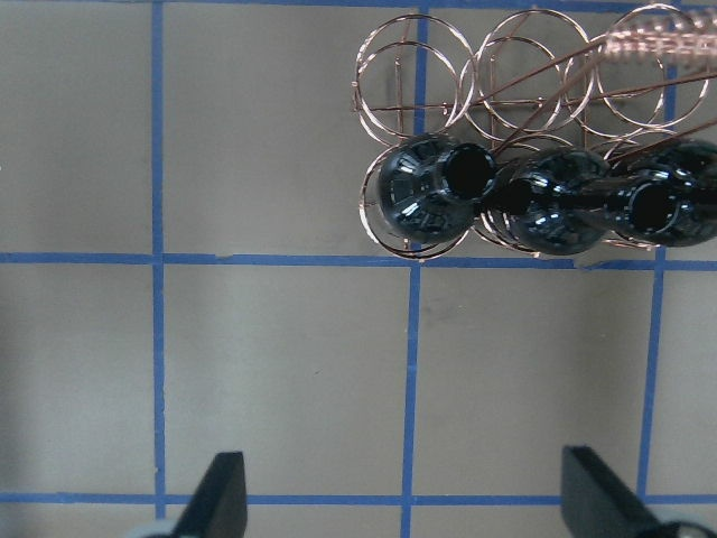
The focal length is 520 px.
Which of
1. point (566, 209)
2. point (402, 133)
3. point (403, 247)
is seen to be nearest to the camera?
point (566, 209)

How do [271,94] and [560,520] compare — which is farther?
[560,520]

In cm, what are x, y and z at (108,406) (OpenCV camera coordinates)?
(-24.8, 13.6, 49.8)

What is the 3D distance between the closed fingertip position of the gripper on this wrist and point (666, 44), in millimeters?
159

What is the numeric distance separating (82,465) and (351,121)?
0.422 metres

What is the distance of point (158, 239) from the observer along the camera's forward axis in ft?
1.588

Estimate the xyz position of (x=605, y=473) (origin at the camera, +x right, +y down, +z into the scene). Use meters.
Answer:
(0.059, 0.051, 0.127)

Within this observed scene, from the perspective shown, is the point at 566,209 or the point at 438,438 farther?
the point at 438,438

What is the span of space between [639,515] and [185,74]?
0.480m

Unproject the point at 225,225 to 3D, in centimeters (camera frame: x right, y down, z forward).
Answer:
(-13.0, -3.7, 48.4)

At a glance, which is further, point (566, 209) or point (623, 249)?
point (623, 249)

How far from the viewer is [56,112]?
0.471 m

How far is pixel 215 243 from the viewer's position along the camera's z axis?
1.593ft

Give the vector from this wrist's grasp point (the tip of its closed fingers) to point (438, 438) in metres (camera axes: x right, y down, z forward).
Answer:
(0.061, 0.110, 0.349)

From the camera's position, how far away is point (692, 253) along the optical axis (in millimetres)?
497

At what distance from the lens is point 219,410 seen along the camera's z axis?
0.501 meters

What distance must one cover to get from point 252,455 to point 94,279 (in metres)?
0.226

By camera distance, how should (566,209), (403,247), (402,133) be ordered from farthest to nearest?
(403,247)
(402,133)
(566,209)

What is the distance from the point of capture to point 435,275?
493mm

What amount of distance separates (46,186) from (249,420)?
0.951 ft

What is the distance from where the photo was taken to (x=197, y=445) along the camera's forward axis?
50.4cm

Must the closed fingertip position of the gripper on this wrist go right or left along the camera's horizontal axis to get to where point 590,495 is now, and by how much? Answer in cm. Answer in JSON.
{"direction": "right", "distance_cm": 4.5}

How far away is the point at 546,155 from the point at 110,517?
51.9 centimetres

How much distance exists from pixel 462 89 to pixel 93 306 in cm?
40.1

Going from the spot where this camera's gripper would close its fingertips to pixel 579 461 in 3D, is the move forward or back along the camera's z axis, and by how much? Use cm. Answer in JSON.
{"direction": "back", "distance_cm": 2.5}

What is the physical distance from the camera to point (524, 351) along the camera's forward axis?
0.502m

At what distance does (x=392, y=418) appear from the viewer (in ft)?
1.658
